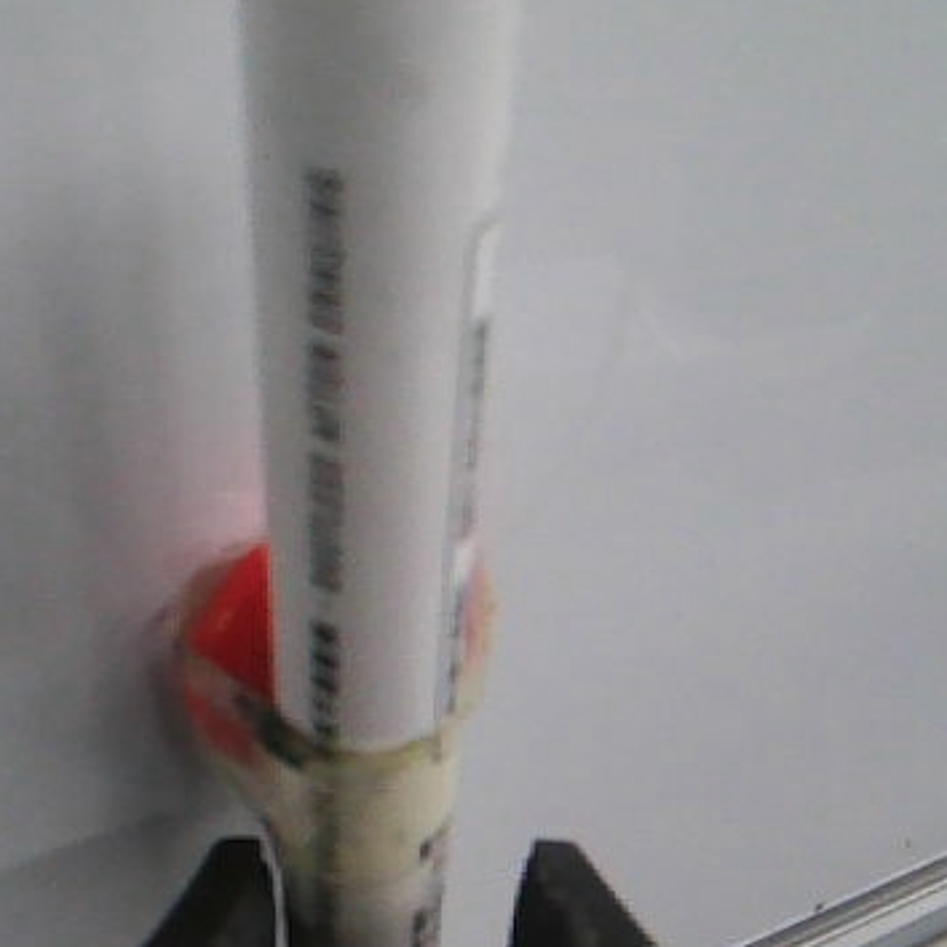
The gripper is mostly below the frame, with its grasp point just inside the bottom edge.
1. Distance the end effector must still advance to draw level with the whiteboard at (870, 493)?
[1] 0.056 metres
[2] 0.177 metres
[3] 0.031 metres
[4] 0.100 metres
1
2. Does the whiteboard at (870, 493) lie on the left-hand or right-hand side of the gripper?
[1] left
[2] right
2
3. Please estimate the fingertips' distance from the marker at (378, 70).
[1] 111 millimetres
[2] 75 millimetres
2
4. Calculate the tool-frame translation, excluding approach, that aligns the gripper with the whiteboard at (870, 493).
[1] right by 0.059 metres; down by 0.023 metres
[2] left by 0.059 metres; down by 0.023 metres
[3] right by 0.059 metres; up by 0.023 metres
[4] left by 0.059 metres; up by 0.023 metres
3
